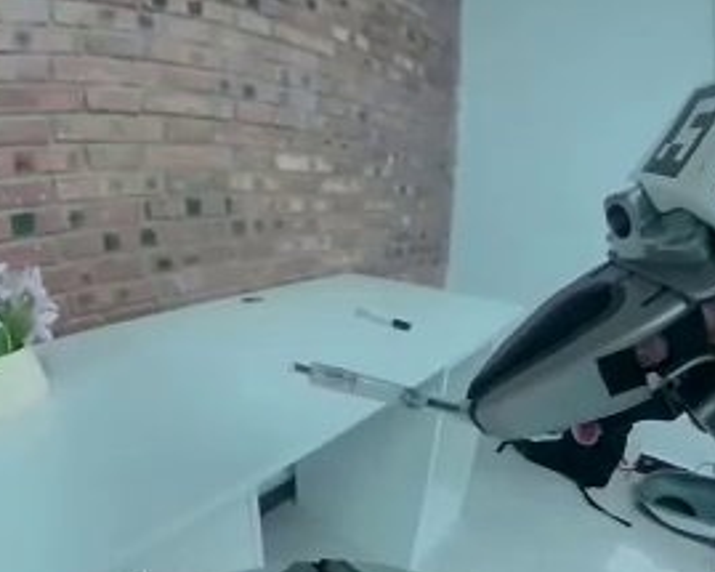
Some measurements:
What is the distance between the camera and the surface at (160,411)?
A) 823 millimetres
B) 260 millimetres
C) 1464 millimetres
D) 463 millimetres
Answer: D
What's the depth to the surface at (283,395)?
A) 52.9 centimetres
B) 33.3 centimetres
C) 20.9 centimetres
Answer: A
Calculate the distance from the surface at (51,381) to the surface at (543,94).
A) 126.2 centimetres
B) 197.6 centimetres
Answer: B
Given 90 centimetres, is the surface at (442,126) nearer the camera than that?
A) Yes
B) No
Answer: B
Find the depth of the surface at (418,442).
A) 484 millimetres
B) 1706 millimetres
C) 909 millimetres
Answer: C
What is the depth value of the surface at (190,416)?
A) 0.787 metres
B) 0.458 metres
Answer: B
